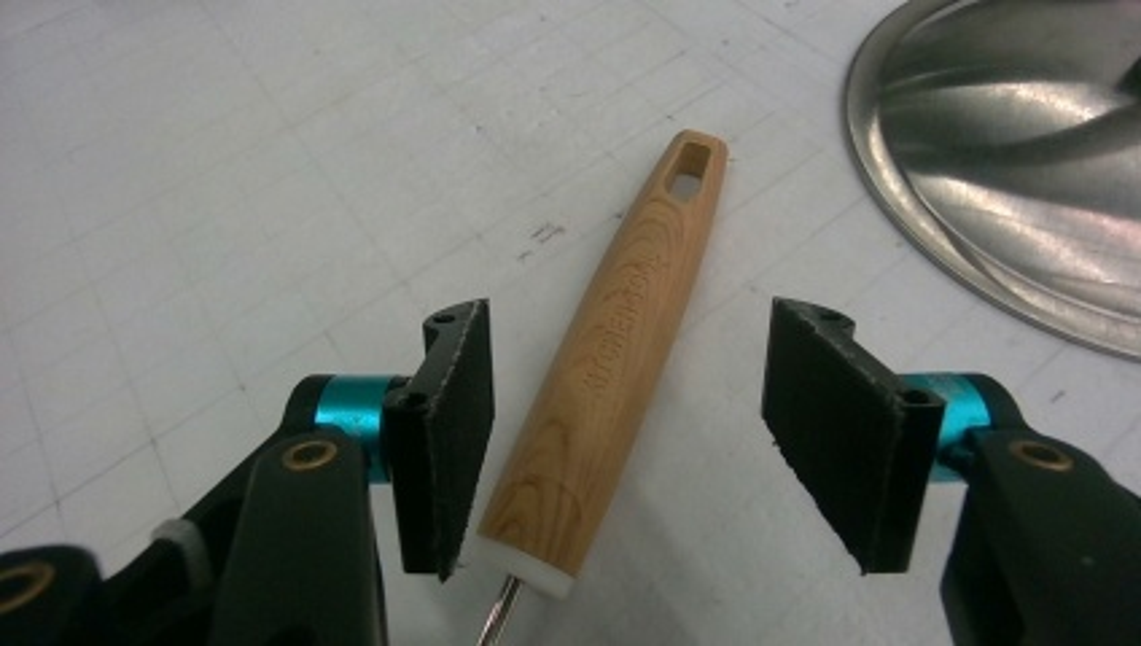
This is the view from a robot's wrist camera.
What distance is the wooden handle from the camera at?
11 centimeters
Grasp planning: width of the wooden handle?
2 centimeters
